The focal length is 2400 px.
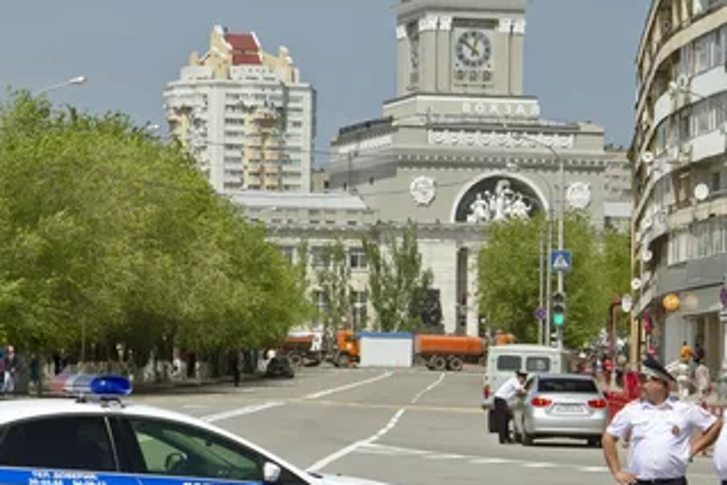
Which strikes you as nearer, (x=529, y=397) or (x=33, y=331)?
(x=529, y=397)

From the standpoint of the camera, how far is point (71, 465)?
570 inches

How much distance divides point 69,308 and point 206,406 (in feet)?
38.7

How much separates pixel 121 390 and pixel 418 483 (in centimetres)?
1617

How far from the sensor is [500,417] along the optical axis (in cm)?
4630

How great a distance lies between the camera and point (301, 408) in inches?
2618

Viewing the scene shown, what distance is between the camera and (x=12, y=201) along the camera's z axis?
7426cm

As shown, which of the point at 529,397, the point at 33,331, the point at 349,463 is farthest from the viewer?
the point at 33,331

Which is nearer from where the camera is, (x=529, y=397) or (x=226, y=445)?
(x=226, y=445)

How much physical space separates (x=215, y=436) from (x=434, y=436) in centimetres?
3415

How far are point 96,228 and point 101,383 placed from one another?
63193mm

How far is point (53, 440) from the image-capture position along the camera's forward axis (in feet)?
47.7

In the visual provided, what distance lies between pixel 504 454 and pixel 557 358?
22679 mm

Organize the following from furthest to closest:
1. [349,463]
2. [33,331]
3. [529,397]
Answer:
[33,331]
[529,397]
[349,463]

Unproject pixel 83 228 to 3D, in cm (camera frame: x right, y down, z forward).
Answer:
(-881, -43, 7563)

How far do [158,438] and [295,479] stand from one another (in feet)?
2.91

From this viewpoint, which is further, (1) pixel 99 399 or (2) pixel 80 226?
(2) pixel 80 226

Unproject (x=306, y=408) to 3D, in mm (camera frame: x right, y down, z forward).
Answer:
(-1578, 4609, 66687)

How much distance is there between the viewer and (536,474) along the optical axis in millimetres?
34831

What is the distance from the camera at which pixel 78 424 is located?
14.7 m

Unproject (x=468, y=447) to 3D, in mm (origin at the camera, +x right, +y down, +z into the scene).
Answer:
(1910, 3737, 43839)

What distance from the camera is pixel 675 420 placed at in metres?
15.9

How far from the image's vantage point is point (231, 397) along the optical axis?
7946cm
